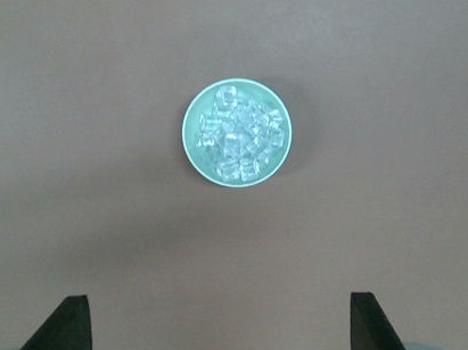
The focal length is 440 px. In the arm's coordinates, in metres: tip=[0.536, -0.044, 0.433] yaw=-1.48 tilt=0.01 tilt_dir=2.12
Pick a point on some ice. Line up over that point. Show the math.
Ice: pixel (238, 139)
Going straight down, the gripper lands at: (241, 150)
Gap right in the image ≈ -0.004 m
Gap up in the image ≈ 0.015 m
Image right, in the arm's axes = (cos(yaw), sin(yaw)) = (cos(-1.48), sin(-1.48)) = (0.091, -0.996)
Image up, in the arm's axes = (-sin(yaw), cos(yaw)) = (0.996, 0.091)
Move = gap right × image right + gap up × image up = -0.004 × (0.091, -0.996) + 0.015 × (0.996, 0.091) = (0.015, 0.005) m
New position = tip + move = (0.536, -0.044) + (0.015, 0.005) = (0.551, -0.039) m
Distance to move = √(0.015² + 0.005²) = 0.016 m
Already lined up (within 0.02 m)? 0.016 < 0.02, so yes
